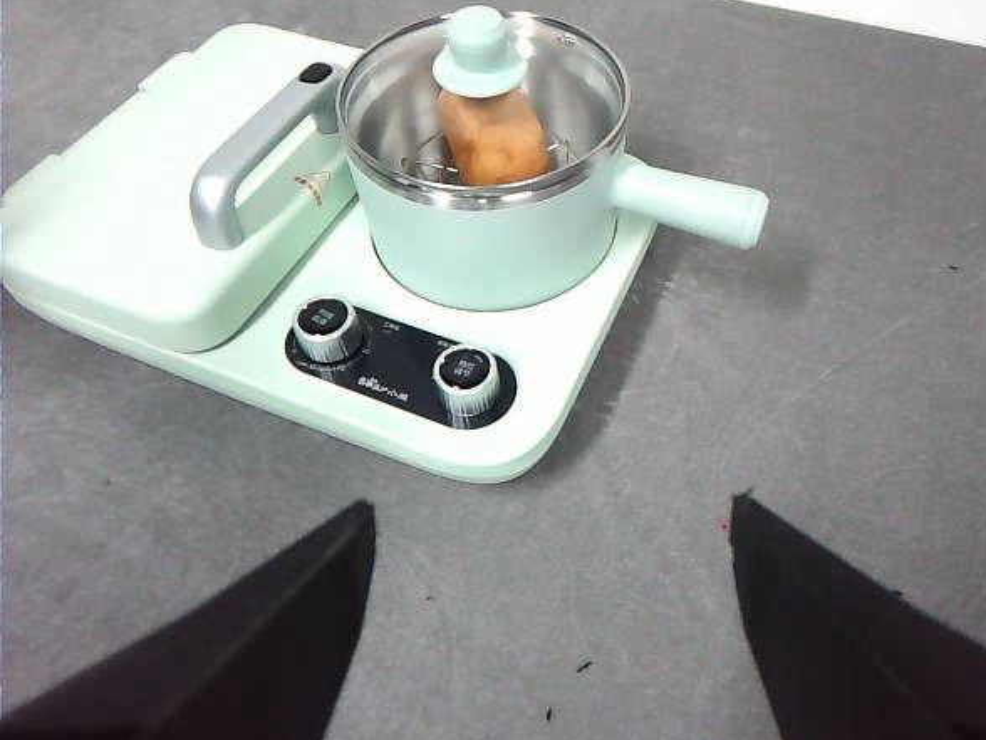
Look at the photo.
Right or left: which way to slide the gripper toward the small mint-green steamer?

left

Which way is the orange-brown potato from the gripper, left or right?

left

Guess how far the orange-brown potato is from the lens.

40.1 cm

From where the fingers are now, what move reaches the brushed silver-grey handle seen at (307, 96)? Give all three directions.

left: 13.9 cm, up: 4.6 cm, forward: 35.3 cm

